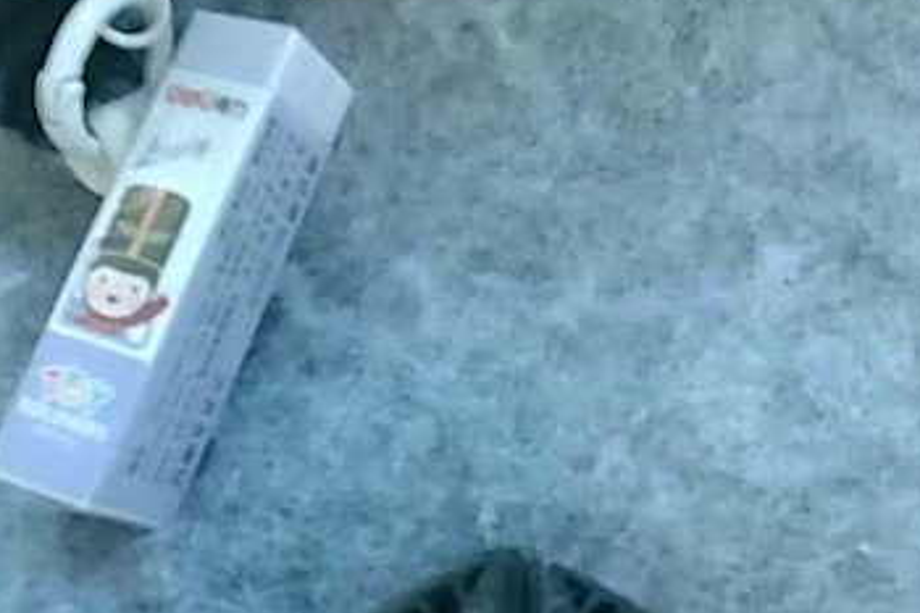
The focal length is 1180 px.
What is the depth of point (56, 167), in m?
0.155
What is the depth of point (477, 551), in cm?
13.8
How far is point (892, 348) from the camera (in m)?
0.143
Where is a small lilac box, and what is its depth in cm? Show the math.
Location: (172, 269)
Opposite edges: (72, 505), (289, 26)
Apparent size = sqrt((289 - 72)^2 + (505 - 26)^2) = 526 px
Real size: about 5.9 cm
Distance = focal length * real size / apparent size = 1180 * 5.9 / 526 = 13.2 cm
